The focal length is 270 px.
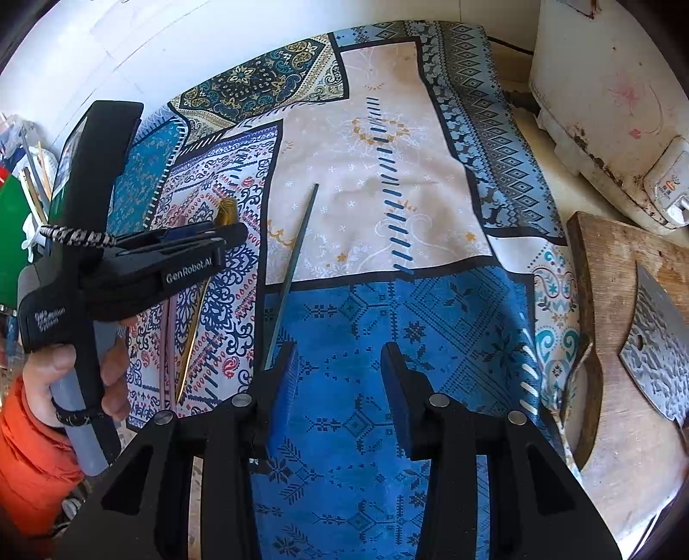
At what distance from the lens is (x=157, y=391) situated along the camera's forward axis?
188 millimetres

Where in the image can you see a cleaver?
[659,345]

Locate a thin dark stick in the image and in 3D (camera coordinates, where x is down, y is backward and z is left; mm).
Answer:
(293, 260), at (-18, -194, 32)

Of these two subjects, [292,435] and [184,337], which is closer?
[292,435]

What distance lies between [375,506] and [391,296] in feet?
0.472

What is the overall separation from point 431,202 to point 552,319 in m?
0.122

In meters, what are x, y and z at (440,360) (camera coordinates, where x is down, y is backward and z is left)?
(0.046, -0.150, -0.064)

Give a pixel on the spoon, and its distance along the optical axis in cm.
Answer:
[190, 345], 19.4 cm

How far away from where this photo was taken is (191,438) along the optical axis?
0.062 meters

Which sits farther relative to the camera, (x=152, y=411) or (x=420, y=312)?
(x=152, y=411)

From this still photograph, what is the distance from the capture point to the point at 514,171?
0.579 ft

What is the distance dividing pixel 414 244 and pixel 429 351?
73 mm

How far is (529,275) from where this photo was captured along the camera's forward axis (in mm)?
149

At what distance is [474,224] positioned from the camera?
0.537 ft

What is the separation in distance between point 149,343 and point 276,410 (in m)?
0.209

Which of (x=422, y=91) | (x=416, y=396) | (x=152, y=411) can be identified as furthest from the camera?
(x=422, y=91)

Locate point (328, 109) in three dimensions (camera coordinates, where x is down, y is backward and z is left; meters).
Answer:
(-0.190, -0.243, 0.009)

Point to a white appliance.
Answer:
(603, 108)

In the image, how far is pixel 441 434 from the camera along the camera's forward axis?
0.065 meters

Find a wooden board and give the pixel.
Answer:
(612, 302)

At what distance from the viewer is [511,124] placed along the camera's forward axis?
19.1cm

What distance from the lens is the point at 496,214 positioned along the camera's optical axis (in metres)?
0.164
